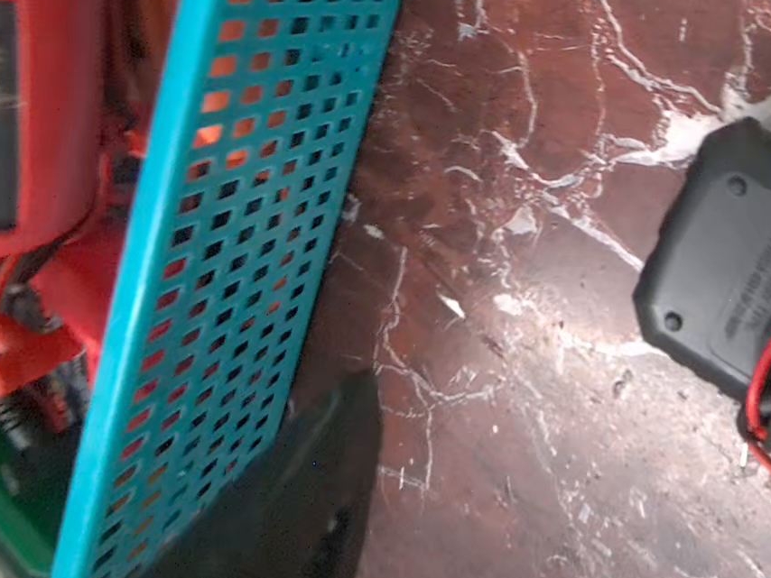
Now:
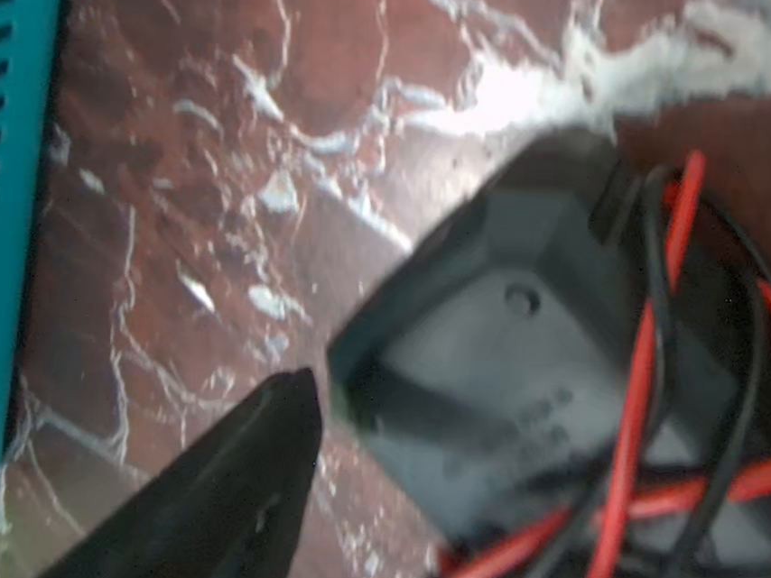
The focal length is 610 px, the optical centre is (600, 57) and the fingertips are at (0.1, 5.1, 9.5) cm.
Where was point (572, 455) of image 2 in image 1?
out of view
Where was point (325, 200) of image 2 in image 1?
[556, 222]
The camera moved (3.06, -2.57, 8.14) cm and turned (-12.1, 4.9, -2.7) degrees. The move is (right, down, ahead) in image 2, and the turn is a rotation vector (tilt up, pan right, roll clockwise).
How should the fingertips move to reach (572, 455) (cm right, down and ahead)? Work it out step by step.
Same point in image 1: out of view, so can't triangulate
Depth ≈ 8.7 cm
Right of the camera ≈ -0.4 cm
Down from the camera ≈ 5.3 cm
From the fingertips = (right, down, depth) − fingertips = (-0.4, 5.3, 8.7) − (0.1, 5.1, 9.5) = (-0.5, 0.2, -0.8) cm
Would closing now pinch that exact spot? yes
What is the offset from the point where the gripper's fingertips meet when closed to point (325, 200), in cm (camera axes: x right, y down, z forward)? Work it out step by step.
Same point in image 1: (556, 222)
Lens distortion: small
With the camera's turn undone = (556, 222) rotated by (12.1, -4.9, 2.7) degrees = (501, 87)
Disparity in x = 501 − 325 = 176 px
Pixels from centre = 501 − 600 = -99 px
Depth = (focal length × move right − pixels from centre × move ahead) / disparity = (610 × 3.06 − (-99) × 8.14) / 176 = (1866.6 − (-805.86)) / 176 = 2672.46 / 176 = 15.2 cm
Right of the camera ≈ -6.9 cm
Down from the camera ≈ 3.3 cm
From the fingertips = (right, down, depth) − fingertips = (-6.9, 3.3, 15.2) − (0.1, 5.1, 9.5) = (-7.0, -1.8, 5.7) cm
Would closing now pinch that exact spot? no
